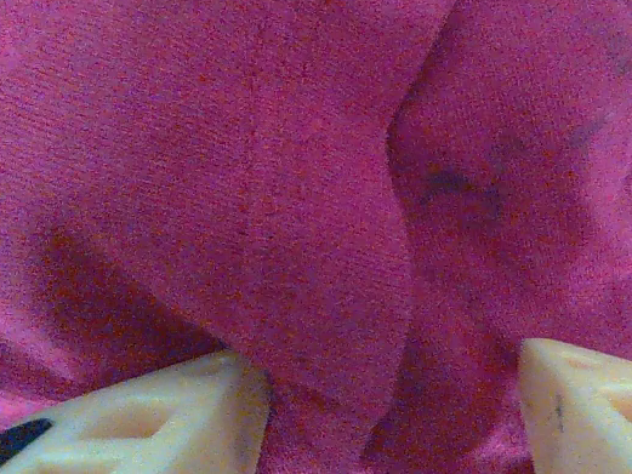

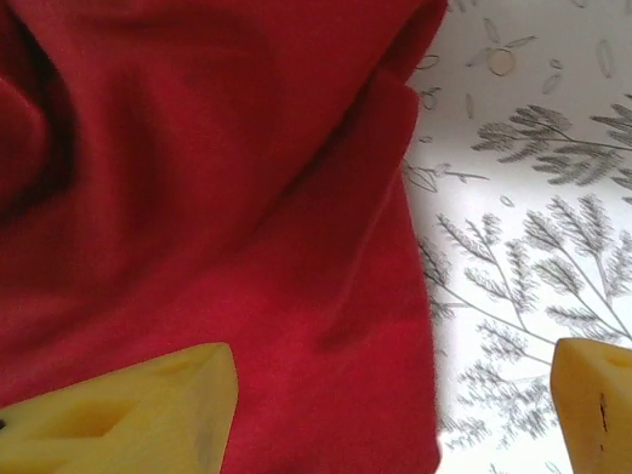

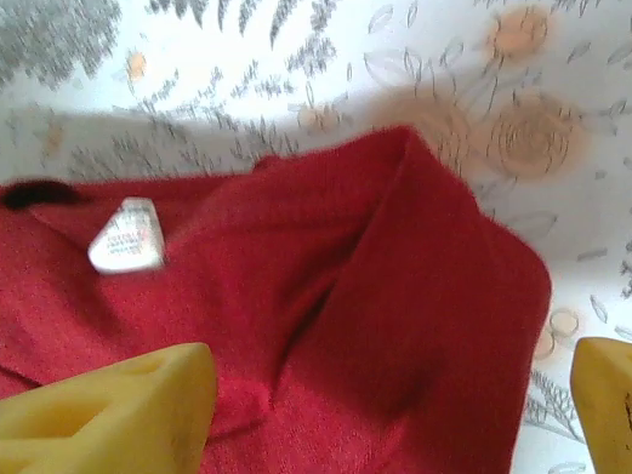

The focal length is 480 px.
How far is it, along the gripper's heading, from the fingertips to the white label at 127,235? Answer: 50 millimetres
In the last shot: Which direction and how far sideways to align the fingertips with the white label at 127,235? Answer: 78 millimetres left
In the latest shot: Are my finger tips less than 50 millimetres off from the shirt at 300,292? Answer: yes
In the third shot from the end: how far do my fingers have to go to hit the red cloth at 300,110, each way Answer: 15 millimetres left, 50 millimetres up and 4 millimetres forward
